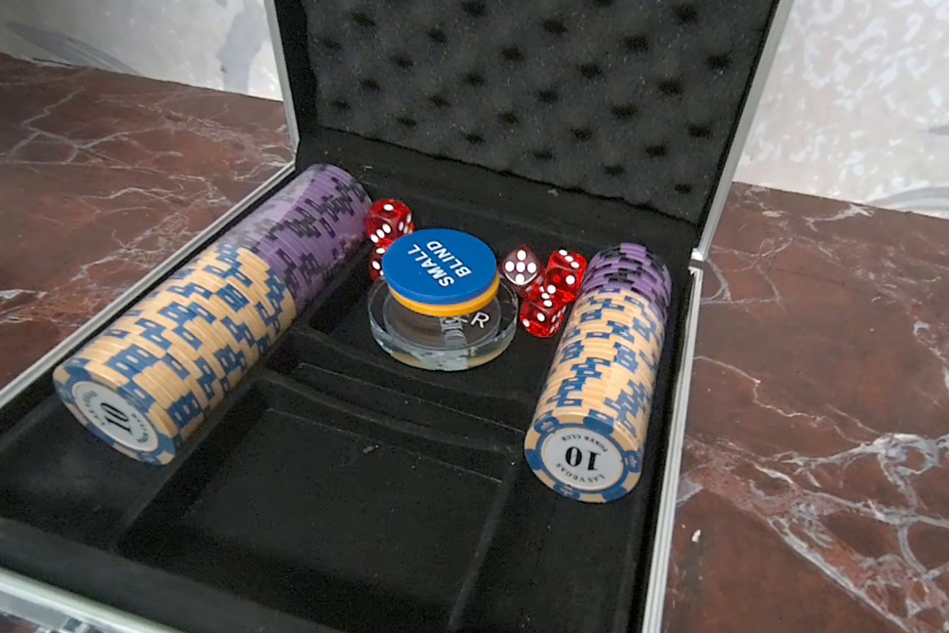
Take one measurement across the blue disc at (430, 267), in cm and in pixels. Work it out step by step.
Physical span ≈ 4.8 cm
Edge pixels: (383, 267), (497, 267)
Span in the image = 497 − 383 = 114 px
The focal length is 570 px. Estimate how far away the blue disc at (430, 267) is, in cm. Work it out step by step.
Distance from the camera = focal length × physical span / span in the image = 570 × 4.8 / 114 = 24.0 cm
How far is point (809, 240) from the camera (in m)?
0.36
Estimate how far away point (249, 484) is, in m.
0.19
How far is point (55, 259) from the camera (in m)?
0.26
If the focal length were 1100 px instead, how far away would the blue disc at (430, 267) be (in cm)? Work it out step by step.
Distance from the camera = focal length × physical span / span in the image = 1100 × 4.8 / 114 = 46.3 cm
